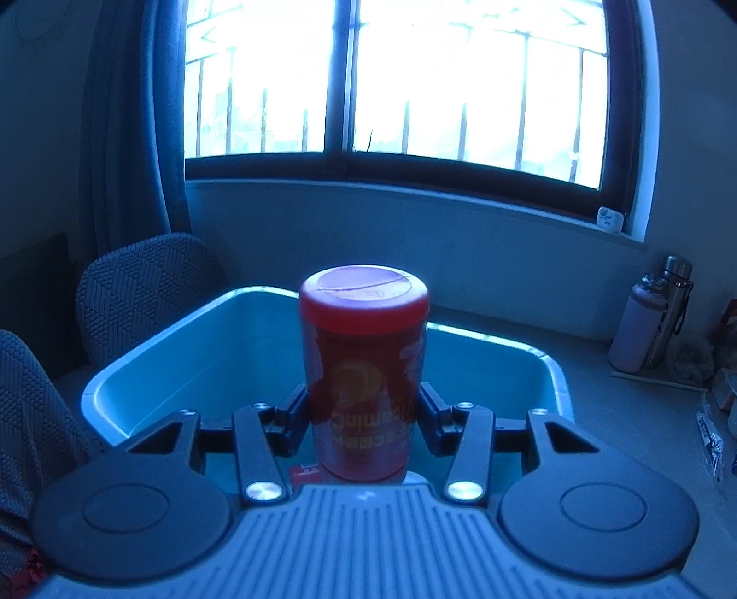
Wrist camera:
The point at (x=327, y=150) appears at a camera distance of seventy-nine centimetres.
The depth of the point at (x=337, y=179) is eighty-one centimetres.
From the viewpoint of this photo, the point at (x=141, y=348) is twenty-three centimetres away.
